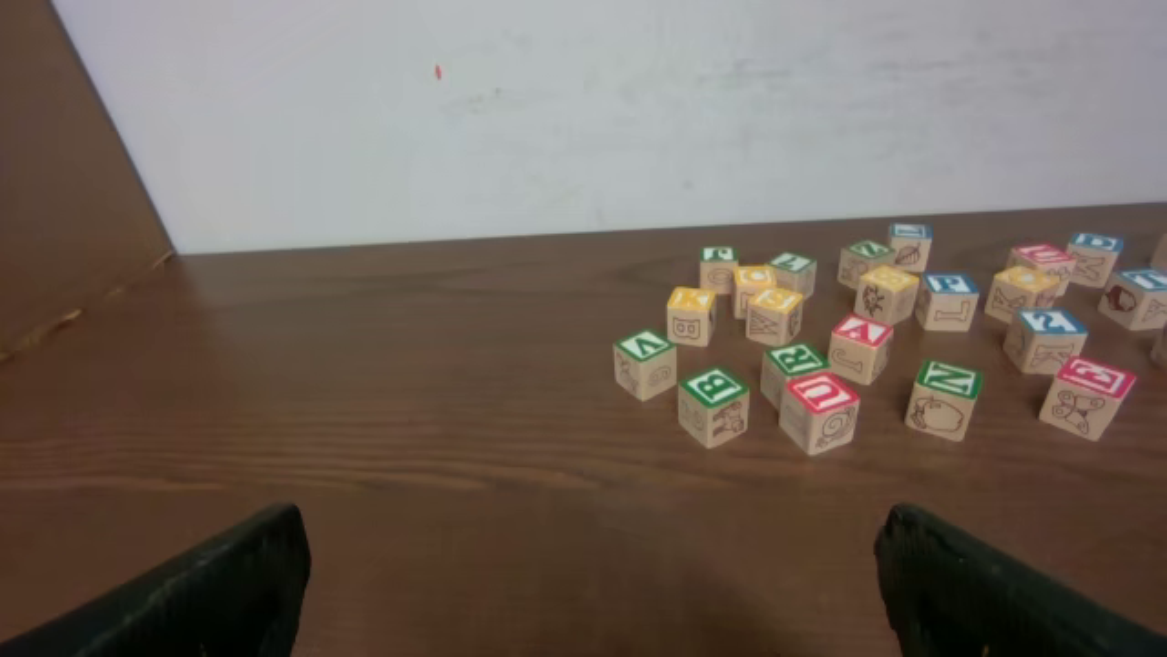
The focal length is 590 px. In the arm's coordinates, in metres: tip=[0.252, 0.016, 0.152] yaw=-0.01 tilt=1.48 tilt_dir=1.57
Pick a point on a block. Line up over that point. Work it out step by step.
Block: pixel (1091, 385)
Where the gripper would land: below the image
Offset right in the image ~ 0.256 m
Offset up in the image ~ 0.186 m
Image right, in the arm's axes = (cos(yaw), sin(yaw)) = (cos(-0.01), sin(-0.01)) = (1.000, -0.010)
Image up, in the arm's axes = (-sin(yaw), cos(yaw)) = (0.010, 1.000)
Move = offset right * image right + offset up * image up = 0.256 * (1.000, -0.010) + 0.186 * (0.010, 1.000) = (0.258, 0.183) m
Target = tip + move = (0.252, 0.016) + (0.258, 0.183) = (0.510, 0.199) m
Length of the move = sqrt(0.258**2 + 0.183**2) = 0.316 m
Lined up before the move (within 0.02 m)? 0.316 >= 0.02, so no
